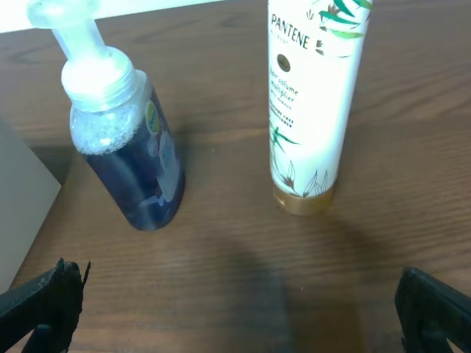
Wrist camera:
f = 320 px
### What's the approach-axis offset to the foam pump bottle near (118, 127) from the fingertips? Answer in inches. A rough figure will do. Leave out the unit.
4

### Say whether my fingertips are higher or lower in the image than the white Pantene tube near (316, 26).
lower

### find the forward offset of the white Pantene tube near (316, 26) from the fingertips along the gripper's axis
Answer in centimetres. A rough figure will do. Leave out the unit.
8

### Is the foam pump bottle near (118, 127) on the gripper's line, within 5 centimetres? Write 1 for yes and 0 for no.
0

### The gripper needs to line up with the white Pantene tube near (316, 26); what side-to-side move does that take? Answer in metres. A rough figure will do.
right 0.03

